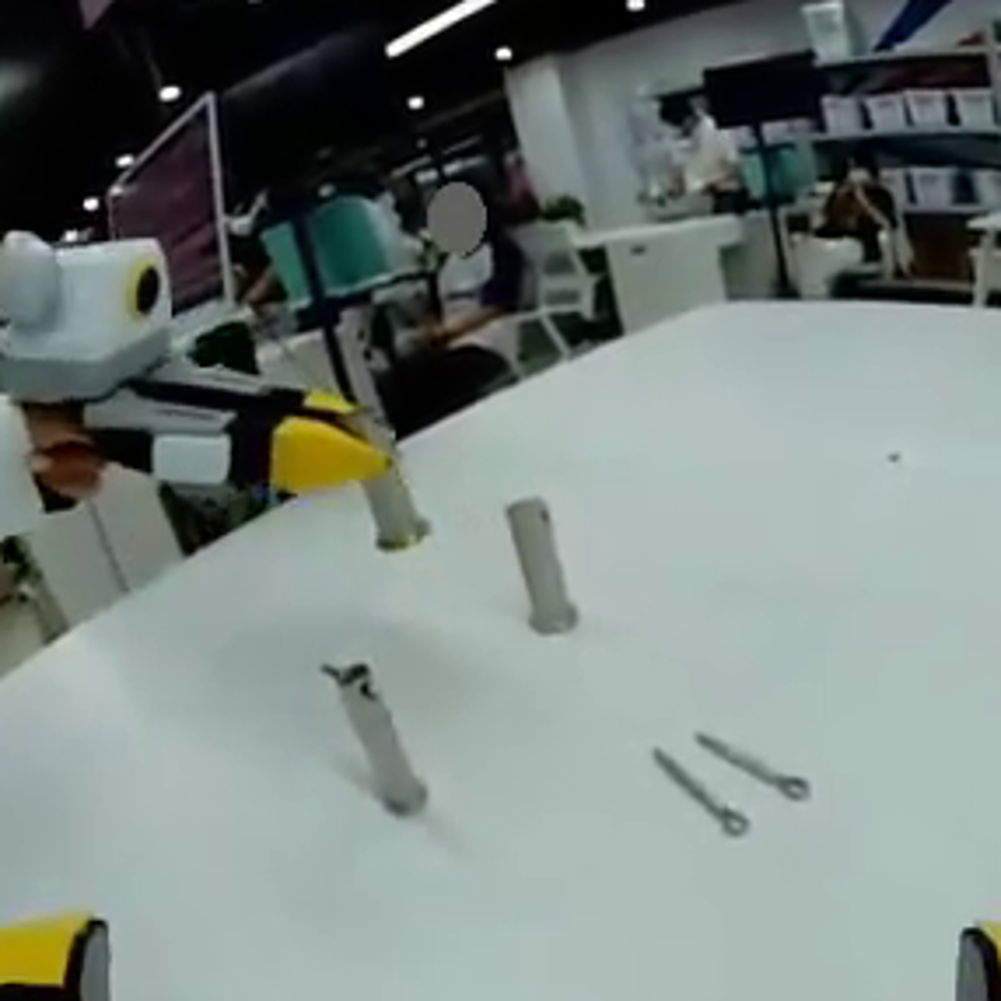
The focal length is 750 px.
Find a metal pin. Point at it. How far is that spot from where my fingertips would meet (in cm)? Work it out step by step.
Where the fingertips would meet: pixel (520, 948), depth ≈ 12.5 cm
Metal pin: pixel (533, 523), depth ≈ 34.2 cm
Forward = object depth − fingertip depth = 34.2 − 12.5 = 21.7 cm
Right of the fingertips ≈ 1.2 cm
Down from the fingertips ≈ -10.1 cm
Distance = √(forward² + right² + down²) = √(21.7² + 1.2² + (-10.1)²) = 24.0 cm
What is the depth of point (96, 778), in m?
0.347
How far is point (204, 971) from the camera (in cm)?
22.5
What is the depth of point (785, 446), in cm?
50.1
